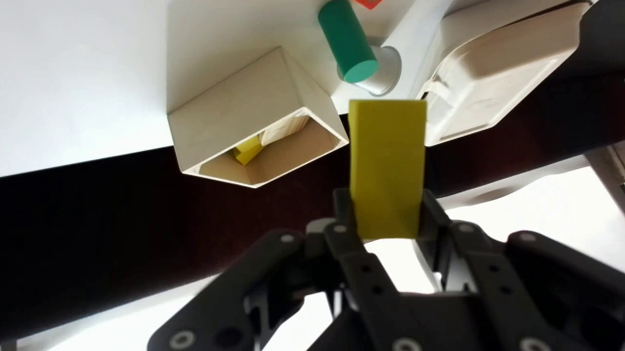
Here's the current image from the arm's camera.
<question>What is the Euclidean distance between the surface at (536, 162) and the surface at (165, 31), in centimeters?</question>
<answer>about 160.9 cm</answer>
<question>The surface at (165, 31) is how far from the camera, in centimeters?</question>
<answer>about 25.2 cm</answer>
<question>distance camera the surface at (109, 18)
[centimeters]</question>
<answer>about 22.7 cm</answer>
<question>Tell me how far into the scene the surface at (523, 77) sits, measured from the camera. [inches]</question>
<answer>about 14.6 in</answer>
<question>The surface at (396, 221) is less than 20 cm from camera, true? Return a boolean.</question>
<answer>true</answer>
